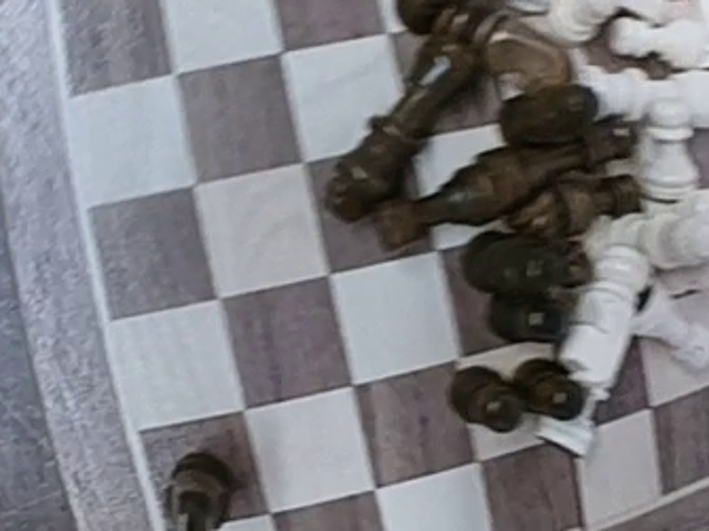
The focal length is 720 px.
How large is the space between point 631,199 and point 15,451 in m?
0.200

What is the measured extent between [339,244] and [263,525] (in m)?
0.081

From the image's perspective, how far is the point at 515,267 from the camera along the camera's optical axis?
7.09 inches

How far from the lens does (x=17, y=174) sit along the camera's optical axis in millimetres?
179

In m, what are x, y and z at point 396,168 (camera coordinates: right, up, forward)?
(0.011, 0.025, 0.181)

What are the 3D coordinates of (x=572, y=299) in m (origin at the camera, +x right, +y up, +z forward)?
(0.058, -0.010, 0.187)

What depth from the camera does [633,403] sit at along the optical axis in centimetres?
20.4

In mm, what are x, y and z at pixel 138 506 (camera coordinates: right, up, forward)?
(-59, -67, 185)

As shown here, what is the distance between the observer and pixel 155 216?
18.4cm

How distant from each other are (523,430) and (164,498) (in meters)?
0.102

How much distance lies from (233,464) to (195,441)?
0.012 meters

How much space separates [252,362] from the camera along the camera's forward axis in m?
0.189

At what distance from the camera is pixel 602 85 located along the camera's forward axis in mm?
185

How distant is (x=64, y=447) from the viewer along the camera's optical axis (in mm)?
182

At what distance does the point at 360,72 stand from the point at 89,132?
7.5 centimetres

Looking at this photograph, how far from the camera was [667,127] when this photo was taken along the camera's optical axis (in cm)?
18.4

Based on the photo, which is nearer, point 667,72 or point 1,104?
point 1,104

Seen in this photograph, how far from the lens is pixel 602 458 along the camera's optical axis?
202 mm

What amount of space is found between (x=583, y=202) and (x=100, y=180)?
12.8 centimetres
